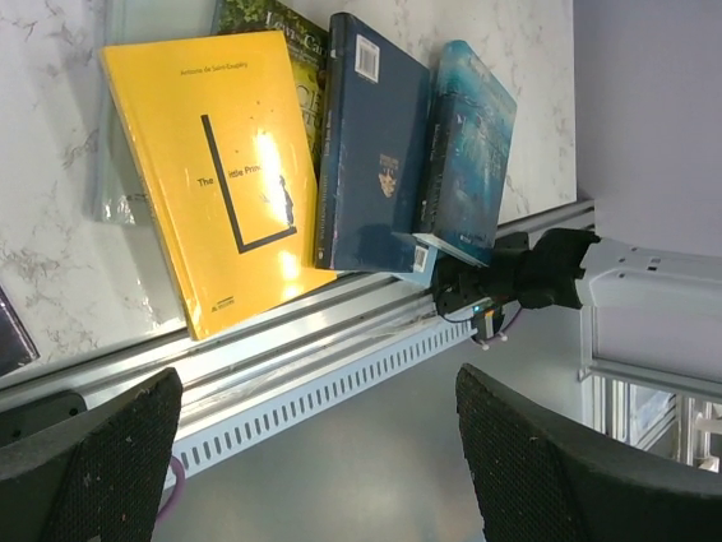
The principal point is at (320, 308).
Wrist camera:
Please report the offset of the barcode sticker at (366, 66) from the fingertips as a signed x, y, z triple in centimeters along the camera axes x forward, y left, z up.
(29.6, -4.2, 23.5)
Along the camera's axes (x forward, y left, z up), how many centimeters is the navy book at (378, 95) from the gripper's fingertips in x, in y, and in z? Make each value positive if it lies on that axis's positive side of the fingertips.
(31.5, -5.4, 21.8)
